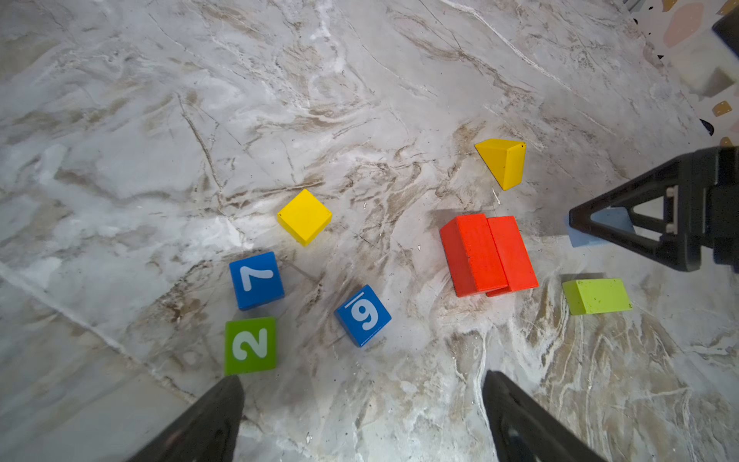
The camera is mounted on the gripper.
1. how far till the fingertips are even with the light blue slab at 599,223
13.0 centimetres
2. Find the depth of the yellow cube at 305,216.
19.9 centimetres
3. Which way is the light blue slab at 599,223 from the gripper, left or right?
right
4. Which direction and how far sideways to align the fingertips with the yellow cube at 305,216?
left by 4.4 centimetres
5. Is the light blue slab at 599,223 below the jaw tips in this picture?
no
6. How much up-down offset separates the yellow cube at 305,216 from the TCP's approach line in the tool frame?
up by 1.5 centimetres
